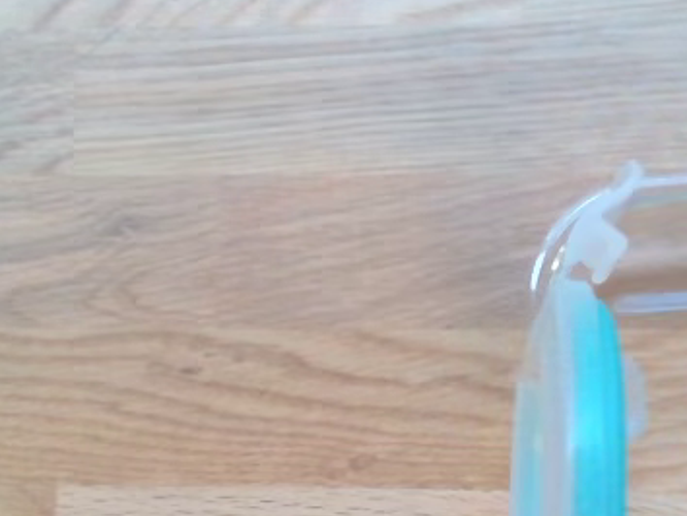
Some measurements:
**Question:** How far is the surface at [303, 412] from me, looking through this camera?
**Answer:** The camera is 370 mm from the surface at [303, 412].

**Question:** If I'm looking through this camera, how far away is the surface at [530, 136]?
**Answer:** Roughly 382 mm.

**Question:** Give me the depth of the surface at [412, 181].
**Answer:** Approximately 381 mm.

